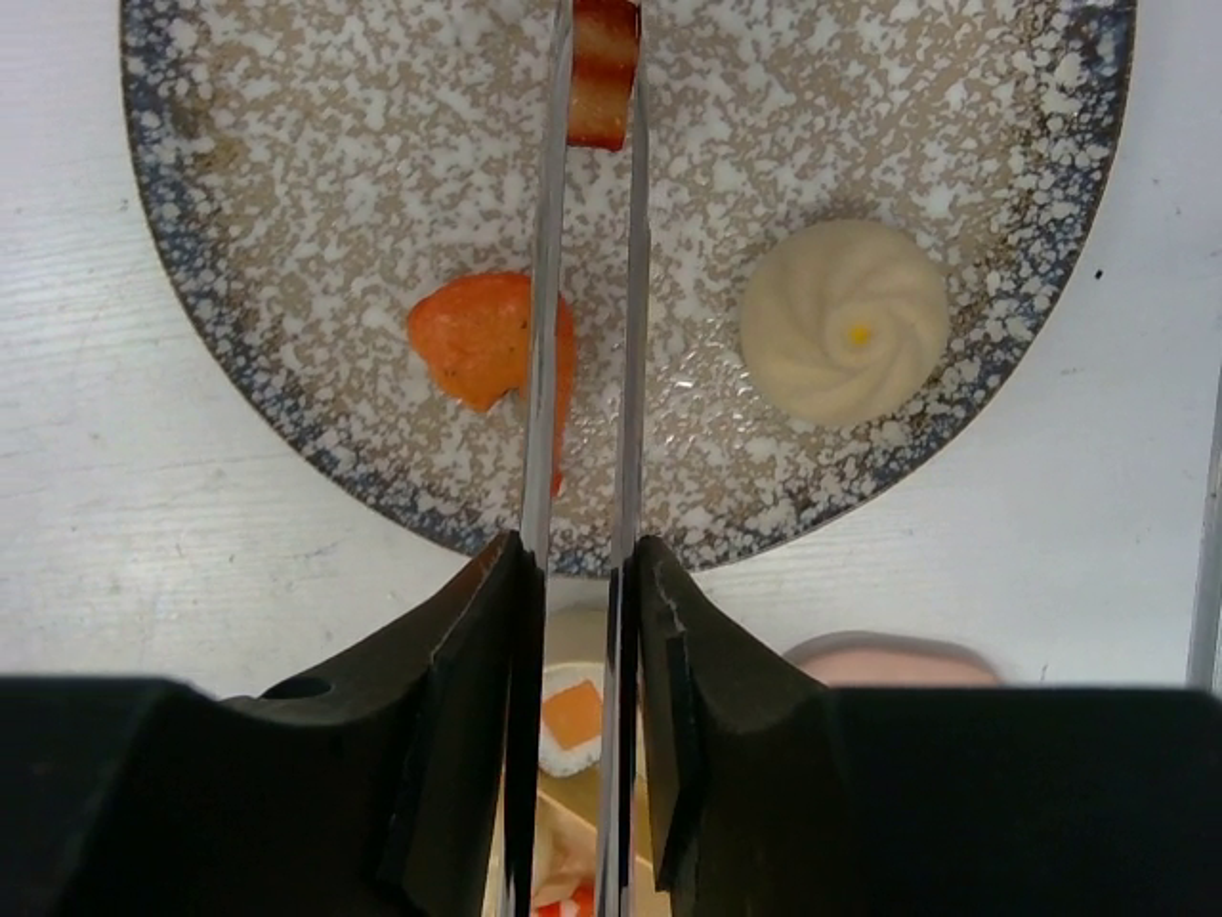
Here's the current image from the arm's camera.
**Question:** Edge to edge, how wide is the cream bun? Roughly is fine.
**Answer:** 6 cm, roughly.

